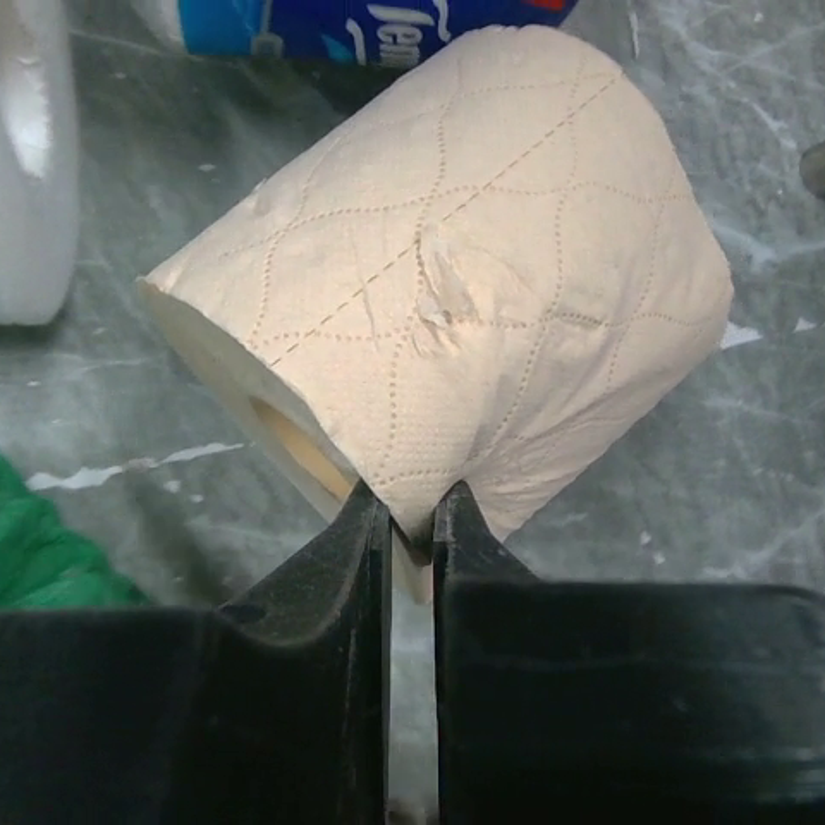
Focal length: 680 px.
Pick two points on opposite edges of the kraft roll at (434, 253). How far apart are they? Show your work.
Physical size: about 9.8 cm
Edges: (335, 131), (597, 455)
Apparent size = sqrt((597 - 335)^2 + (455 - 131)^2) = 417 px
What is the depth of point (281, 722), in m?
0.03
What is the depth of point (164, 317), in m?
0.15
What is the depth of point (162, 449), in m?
0.22
